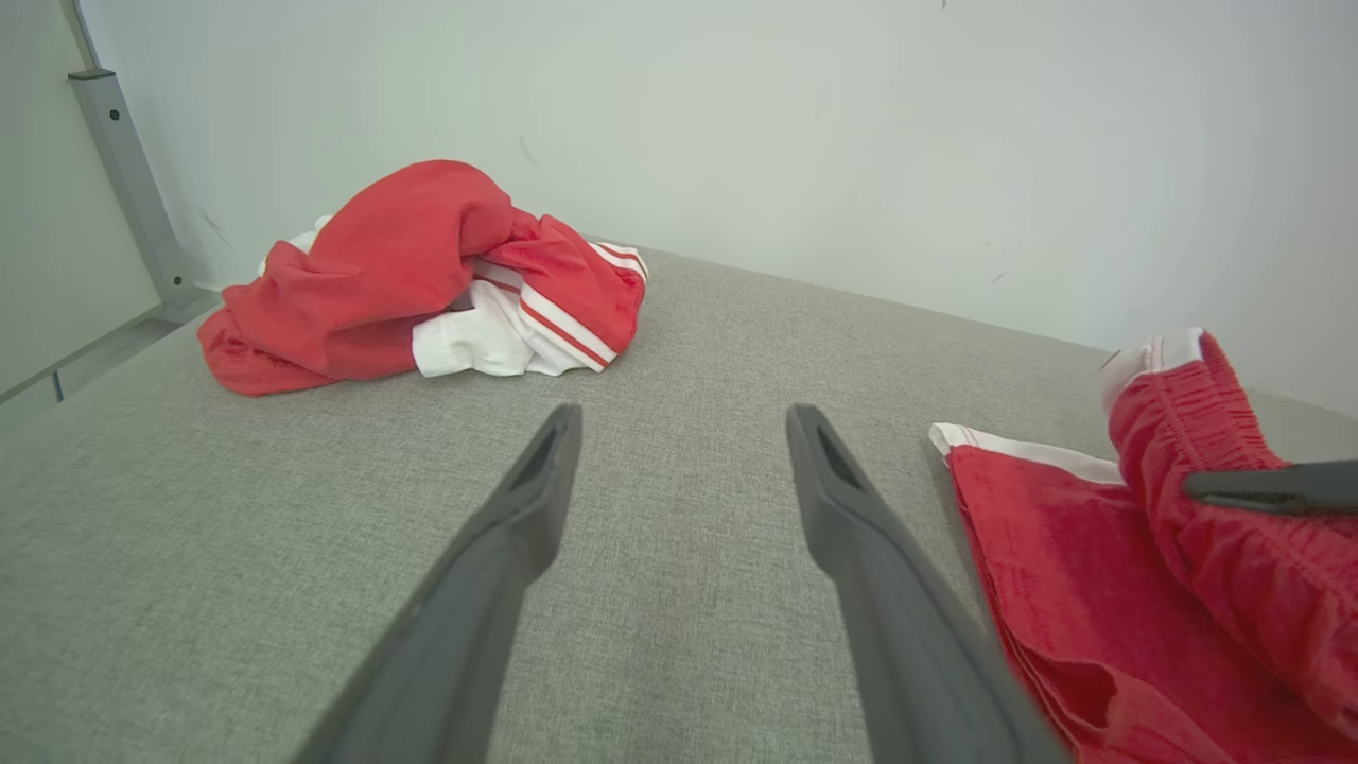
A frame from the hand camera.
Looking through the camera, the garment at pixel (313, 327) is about 218 mm away.
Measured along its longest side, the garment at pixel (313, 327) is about 192 mm.
